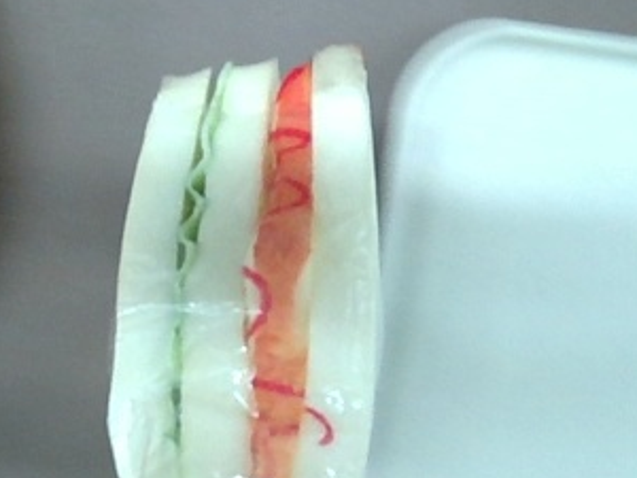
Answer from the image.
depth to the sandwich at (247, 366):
13.3 cm
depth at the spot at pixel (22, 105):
29.7 cm
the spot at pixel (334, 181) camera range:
15.0 cm
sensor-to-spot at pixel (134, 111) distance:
29.8 cm
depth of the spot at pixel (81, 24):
29.1 cm
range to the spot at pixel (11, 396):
32.3 cm
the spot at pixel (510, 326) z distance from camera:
31.5 cm
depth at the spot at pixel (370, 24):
29.2 cm
